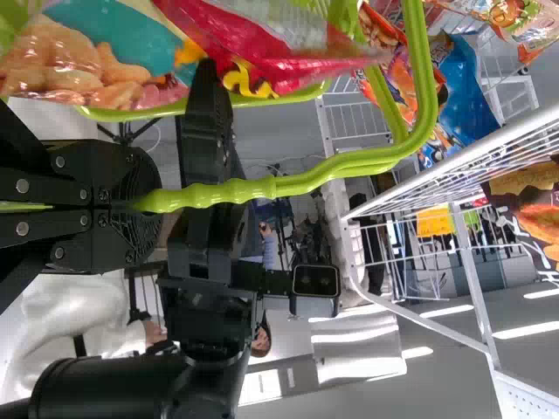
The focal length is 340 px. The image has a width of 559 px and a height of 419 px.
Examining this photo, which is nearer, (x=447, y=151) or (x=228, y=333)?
(x=228, y=333)

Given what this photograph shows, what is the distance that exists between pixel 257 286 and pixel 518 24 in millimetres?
426

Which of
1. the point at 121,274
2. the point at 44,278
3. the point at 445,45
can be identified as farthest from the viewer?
the point at 121,274

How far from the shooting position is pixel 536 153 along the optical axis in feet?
1.139

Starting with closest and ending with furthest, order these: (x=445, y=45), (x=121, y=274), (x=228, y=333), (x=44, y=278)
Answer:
1. (x=228, y=333)
2. (x=445, y=45)
3. (x=44, y=278)
4. (x=121, y=274)

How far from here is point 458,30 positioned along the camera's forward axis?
574 millimetres

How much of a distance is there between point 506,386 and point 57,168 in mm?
813

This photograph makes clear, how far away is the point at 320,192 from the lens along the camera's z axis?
3.105 m

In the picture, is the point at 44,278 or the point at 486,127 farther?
the point at 44,278

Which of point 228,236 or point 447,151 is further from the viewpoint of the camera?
point 447,151

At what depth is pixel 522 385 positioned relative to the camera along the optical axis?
1.983ft

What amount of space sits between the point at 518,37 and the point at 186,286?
489 millimetres

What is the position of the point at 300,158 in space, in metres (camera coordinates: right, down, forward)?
(0.177, -0.400, 2.879)

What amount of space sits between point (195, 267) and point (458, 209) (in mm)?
622

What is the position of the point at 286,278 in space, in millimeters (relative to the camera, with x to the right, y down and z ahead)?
(8, 69, 328)

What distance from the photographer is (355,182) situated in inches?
132.86

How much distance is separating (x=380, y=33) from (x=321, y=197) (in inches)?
103.53

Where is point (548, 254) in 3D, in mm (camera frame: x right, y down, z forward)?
(342, 61, 430)

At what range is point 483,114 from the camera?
49.1 cm

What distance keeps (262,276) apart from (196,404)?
0.147 meters

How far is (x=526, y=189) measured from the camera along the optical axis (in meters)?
0.417

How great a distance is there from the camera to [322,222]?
9.961 feet

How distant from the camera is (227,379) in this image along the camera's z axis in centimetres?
34.9
